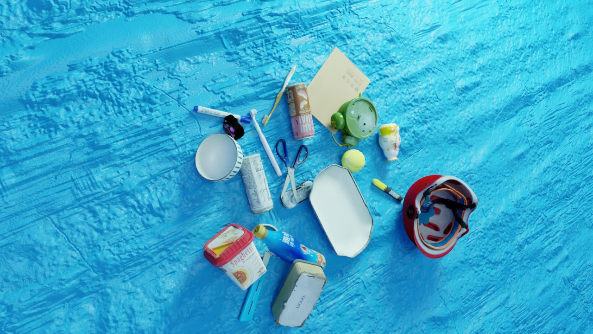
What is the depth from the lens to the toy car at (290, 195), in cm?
113.9
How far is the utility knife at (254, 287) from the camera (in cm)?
108.4
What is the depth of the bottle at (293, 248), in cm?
109.0
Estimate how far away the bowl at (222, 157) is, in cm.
102.9
